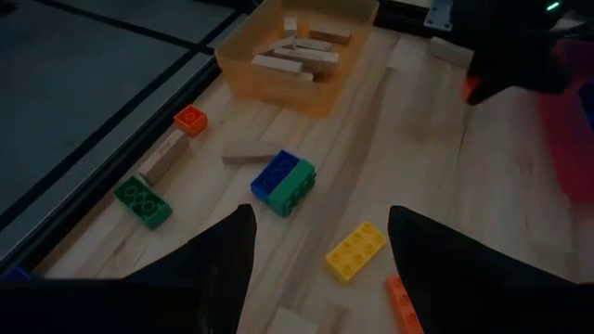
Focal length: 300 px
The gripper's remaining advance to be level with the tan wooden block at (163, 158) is 25.7 centimeters.
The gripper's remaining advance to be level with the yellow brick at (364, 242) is 17.2 centimeters.
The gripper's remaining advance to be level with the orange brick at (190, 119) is 31.3 centimeters.
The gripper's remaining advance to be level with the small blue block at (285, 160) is 25.1 centimeters.
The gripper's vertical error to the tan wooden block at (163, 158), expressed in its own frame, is 5.8 centimeters down.
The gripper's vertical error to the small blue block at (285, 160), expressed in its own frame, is 6.0 centimeters down.
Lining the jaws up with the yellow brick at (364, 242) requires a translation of 5.7 centimeters to the right and 12.3 centimeters down.
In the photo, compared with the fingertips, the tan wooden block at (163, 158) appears higher.
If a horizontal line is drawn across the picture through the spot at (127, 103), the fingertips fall below it.
